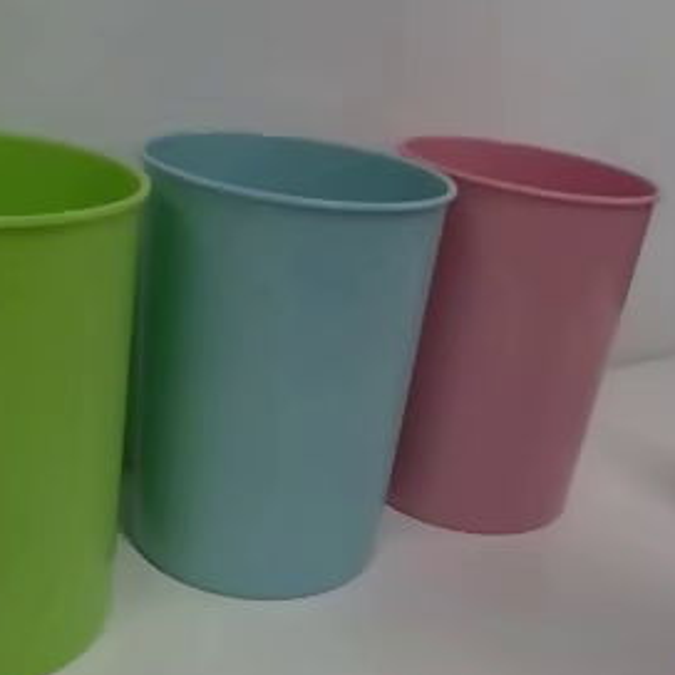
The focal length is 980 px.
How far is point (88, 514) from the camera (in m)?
0.438
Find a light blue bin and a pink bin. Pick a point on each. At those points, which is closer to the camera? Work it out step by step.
Light blue bin: at (279, 328), depth ≈ 46.2 cm
Pink bin: at (529, 284), depth ≈ 55.9 cm
Compare the depths: 46.2 < 55.9
Closer: light blue bin
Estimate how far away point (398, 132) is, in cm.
67.2
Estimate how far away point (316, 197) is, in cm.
57.7
